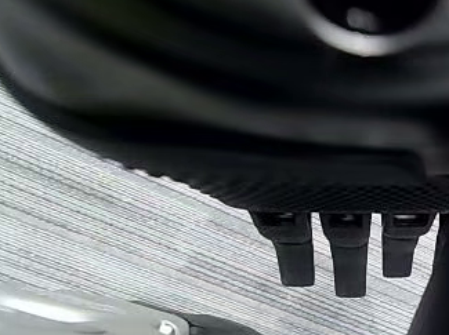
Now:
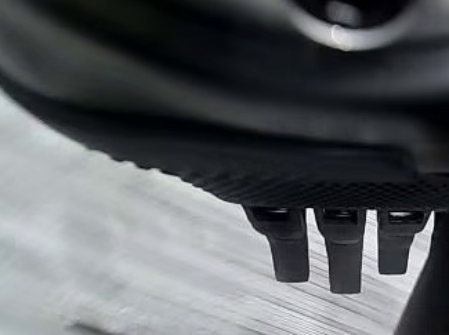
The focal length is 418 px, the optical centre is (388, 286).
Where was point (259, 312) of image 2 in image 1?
out of view
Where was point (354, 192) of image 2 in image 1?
on the gripper
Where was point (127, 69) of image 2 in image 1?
on the gripper
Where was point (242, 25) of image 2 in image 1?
on the gripper
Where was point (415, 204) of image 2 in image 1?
on the gripper
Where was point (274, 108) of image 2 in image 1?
on the gripper
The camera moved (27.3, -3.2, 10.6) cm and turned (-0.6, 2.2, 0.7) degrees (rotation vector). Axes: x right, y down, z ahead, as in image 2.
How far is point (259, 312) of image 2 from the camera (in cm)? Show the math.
Match in image 1: out of view, so can't triangulate
Estimated depth: about 54.7 cm
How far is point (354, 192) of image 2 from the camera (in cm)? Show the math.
Match in image 1: it moves with the camera, so can't triangulate
Estimated depth: about 8.1 cm
